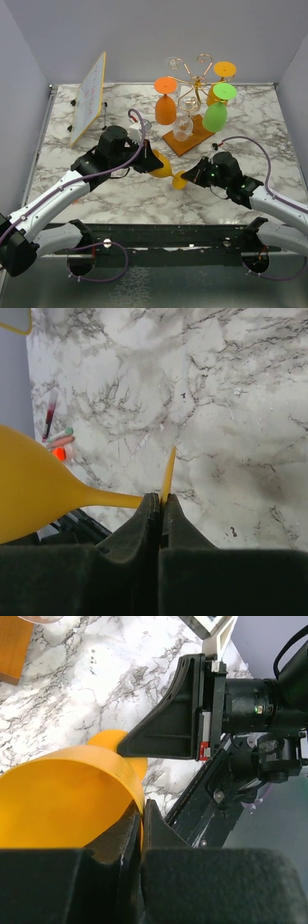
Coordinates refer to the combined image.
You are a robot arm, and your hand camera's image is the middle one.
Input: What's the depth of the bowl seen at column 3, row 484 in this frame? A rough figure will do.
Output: 147 millimeters
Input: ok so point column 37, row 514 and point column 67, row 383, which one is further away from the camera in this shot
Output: Point column 67, row 383
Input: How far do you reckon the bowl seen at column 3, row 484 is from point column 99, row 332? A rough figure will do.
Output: 288 millimeters
